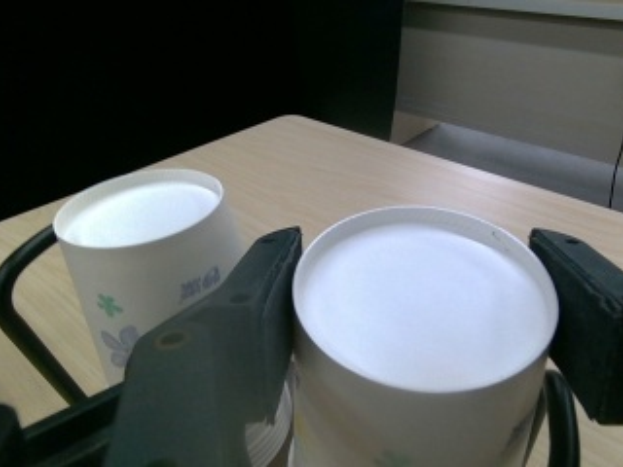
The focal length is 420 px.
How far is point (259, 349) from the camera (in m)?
0.07
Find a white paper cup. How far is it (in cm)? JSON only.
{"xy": [427, 302], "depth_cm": 8.2}
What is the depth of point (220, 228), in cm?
14.4
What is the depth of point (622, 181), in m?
1.36
